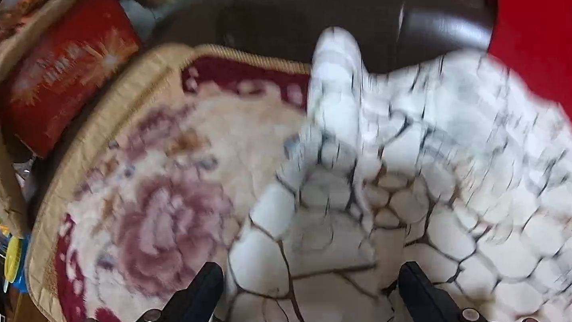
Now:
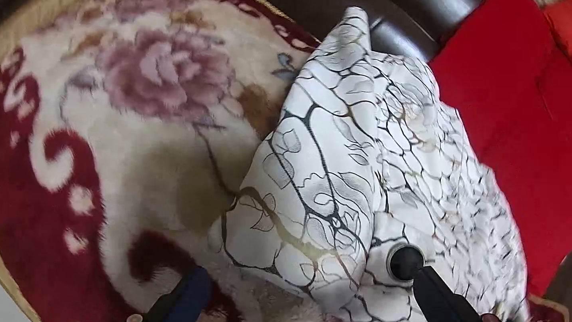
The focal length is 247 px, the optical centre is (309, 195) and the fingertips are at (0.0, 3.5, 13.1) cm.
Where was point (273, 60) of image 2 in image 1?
[278, 156]
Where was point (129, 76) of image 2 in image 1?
[131, 252]
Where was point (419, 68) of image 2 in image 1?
[468, 81]
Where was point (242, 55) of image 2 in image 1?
[238, 170]
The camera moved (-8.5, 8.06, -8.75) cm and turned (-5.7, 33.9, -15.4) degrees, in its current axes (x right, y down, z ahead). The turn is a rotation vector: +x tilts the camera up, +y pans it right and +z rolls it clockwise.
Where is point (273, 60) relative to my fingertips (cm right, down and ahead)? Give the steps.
Same point in image 1: (278, 156)
Lens distortion: large, but it mostly cancels out here
Without the rotation = (278, 156) rotated by (5.7, -33.9, 15.4) degrees = (115, 81)
Disparity in x = 115 - 273 = -158 px
Pixels from centre = 115 - 309 = -194 px
Depth = (focal length · move right - pixels from centre · move ahead) / disparity = (247 · (-8.5) - (-194) · (-8.75)) / (-158) = (-2099.5 - 1697.5) / (-158) = -3797 / (-158) = 24.0 cm
Right of the camera ≈ -3.9 cm
Down from the camera ≈ -14.9 cm
From the fingertips = (right, down, depth) - fingertips = (-3.9, -14.9, 24.0) - (0.0, 3.5, 13.1) = (-3.9, -18.4, 10.9) cm
If I closed now, would that point be between the fingertips? no
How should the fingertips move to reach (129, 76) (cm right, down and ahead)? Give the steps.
Same point in image 1: (131, 252)
Lens distortion: too large to triangulate
Estimated depth ≈ 14.9 cm
Right of the camera ≈ -15.3 cm
Down from the camera ≈ -10.2 cm
From the fingertips = (right, down, depth) - fingertips = (-15.3, -10.2, 14.9) - (0.0, 3.5, 13.1) = (-15.3, -13.7, 1.8) cm
If I closed now, would that point be between the fingertips? no
